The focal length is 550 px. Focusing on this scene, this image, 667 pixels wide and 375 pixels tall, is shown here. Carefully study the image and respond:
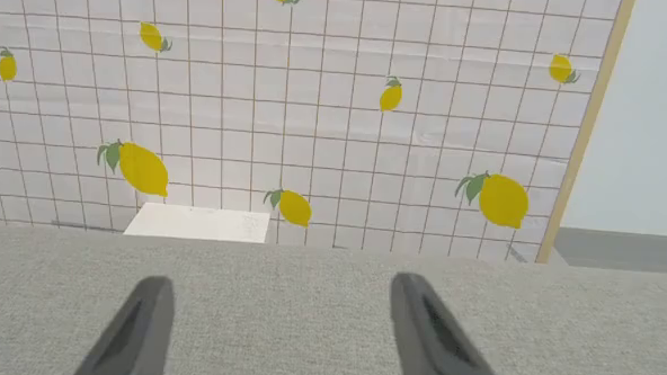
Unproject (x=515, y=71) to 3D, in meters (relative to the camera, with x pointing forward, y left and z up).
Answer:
(0.854, -0.257, 0.165)

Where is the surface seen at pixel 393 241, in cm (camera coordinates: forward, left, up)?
(96.0, -10.1, -9.3)

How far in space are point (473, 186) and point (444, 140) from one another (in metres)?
0.095

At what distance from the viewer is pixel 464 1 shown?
81.4 cm

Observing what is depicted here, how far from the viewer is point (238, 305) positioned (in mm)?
322

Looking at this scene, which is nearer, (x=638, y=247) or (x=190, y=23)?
(x=190, y=23)

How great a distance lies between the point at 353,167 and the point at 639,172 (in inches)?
22.18

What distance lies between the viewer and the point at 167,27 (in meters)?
0.807

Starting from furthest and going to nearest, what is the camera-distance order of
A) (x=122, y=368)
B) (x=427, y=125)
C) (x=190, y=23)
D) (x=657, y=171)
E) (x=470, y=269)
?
1. (x=657, y=171)
2. (x=427, y=125)
3. (x=190, y=23)
4. (x=470, y=269)
5. (x=122, y=368)

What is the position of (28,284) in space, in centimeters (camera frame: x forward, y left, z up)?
(32.0, 19.2, -6.0)

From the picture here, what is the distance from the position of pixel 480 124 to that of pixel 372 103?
0.167 m

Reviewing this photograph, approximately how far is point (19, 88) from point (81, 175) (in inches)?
6.51

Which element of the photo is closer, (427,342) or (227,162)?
(427,342)

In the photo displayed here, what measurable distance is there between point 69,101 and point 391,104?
1.650ft

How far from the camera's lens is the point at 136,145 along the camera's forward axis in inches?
34.60

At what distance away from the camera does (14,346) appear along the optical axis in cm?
26.5

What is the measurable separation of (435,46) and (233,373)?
0.668m

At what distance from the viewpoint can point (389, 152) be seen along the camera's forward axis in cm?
89.6

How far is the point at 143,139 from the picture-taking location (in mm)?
874

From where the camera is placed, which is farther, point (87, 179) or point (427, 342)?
point (87, 179)

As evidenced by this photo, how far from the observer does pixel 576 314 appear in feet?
1.184

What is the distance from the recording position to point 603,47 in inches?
33.38

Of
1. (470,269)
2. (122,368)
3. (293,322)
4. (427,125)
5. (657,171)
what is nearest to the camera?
(122,368)
